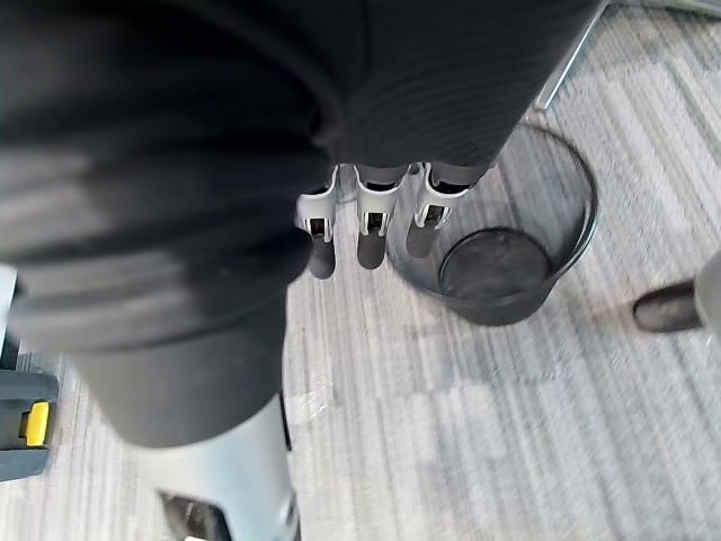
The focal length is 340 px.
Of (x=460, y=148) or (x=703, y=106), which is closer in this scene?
(x=460, y=148)

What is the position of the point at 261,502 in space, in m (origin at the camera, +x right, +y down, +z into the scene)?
(-0.016, 0.039, 0.061)

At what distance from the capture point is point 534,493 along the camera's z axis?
476 millimetres

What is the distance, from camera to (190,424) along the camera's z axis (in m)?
0.052

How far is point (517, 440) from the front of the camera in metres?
0.500

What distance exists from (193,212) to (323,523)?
2.322 ft

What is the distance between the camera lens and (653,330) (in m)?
0.460

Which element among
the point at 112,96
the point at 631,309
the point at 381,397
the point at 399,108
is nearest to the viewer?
the point at 112,96

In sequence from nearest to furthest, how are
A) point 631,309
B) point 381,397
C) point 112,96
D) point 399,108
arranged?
point 112,96, point 399,108, point 631,309, point 381,397

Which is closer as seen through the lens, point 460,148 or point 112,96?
point 112,96

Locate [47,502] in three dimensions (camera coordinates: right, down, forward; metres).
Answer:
(-0.907, 0.650, 0.997)

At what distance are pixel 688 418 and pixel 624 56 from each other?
57.1cm

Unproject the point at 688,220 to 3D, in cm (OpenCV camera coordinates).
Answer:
(47.9, -9.2, 47.3)

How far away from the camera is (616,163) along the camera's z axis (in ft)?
1.732

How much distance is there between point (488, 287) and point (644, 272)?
21.0cm

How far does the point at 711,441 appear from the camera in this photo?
0.409 m

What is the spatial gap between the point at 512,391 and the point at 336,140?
553 millimetres

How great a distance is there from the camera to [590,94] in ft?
1.865

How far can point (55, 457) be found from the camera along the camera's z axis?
1030 mm

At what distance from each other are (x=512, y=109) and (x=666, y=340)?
0.565 metres

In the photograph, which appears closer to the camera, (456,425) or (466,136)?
(466,136)

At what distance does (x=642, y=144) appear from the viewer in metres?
0.519

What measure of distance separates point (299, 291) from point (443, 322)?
322 millimetres
